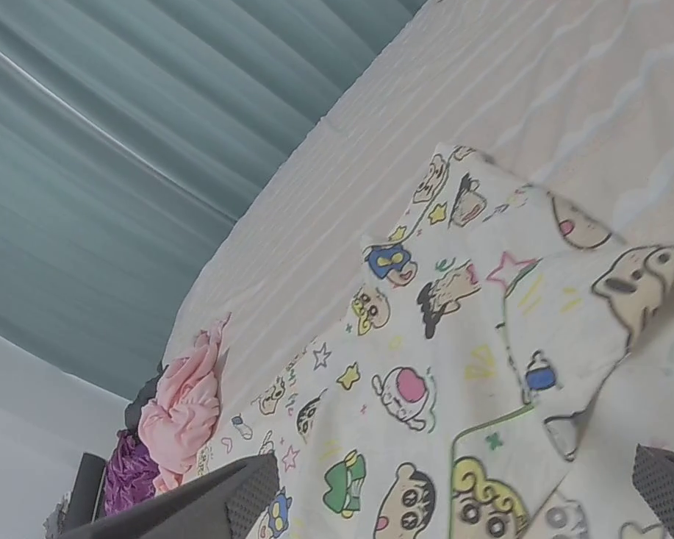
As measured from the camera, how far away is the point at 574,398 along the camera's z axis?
0.124 metres

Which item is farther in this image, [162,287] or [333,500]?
[162,287]

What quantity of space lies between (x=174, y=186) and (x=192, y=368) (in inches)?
49.80

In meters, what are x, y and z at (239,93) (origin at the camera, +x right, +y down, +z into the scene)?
(-0.411, -0.686, 1.472)

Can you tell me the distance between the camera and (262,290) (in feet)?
2.196

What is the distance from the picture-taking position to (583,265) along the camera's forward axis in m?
0.140

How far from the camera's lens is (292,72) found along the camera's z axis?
56.40 inches

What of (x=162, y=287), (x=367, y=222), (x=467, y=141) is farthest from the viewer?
(x=162, y=287)

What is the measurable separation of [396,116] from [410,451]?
50.2 centimetres

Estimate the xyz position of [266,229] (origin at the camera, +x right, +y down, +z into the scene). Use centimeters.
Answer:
(-17.2, -9.6, 94.0)

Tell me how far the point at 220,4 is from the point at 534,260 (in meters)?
1.578

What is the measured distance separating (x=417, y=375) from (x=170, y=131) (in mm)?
1637

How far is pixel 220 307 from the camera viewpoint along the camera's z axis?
906mm

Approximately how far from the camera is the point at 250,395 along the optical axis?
47.5 cm

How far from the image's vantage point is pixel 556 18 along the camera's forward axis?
1.059 feet

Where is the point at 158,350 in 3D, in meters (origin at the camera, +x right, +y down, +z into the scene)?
(-1.082, 0.469, 2.255)

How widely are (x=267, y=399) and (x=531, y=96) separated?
0.387m

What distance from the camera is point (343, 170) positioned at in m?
0.647

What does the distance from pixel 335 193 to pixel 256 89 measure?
1.090 m

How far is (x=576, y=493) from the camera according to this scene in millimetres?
122

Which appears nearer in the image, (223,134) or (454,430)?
(454,430)

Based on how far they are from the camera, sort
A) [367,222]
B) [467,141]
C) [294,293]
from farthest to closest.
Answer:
[294,293] → [367,222] → [467,141]

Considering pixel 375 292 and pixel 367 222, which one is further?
pixel 367 222
